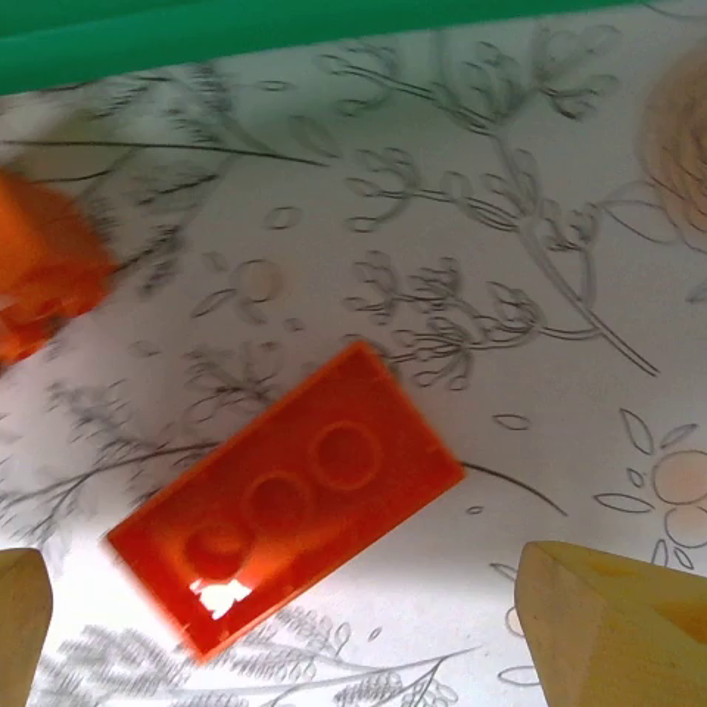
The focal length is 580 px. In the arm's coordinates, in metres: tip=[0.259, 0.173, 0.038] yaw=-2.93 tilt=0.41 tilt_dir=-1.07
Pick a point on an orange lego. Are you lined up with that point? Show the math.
Orange lego: at (342, 460)
Going straight down, the gripper lands at: (293, 536)
Gap right in the image ~ 0.009 m
Gap up in the image ~ 0.014 m
Image right, in the arm's axes = (cos(yaw), sin(yaw)) = (cos(-2.93), sin(-2.93)) = (-0.978, -0.210)
Image up, in the arm's axes = (-sin(yaw), cos(yaw)) = (0.210, -0.978)
Move = gap right * image right + gap up * image up = 0.009 * (-0.978, -0.210) + 0.014 * (0.210, -0.978) = (-0.006, -0.016) m
Target = tip + move = (0.259, 0.173) + (-0.006, -0.016) = (0.253, 0.157) m
Distance to move = sqrt((-0.006)**2 + (-0.016)**2) = 0.017 m
Lined up (within 0.02 m)? 0.017 < 0.02, so yes
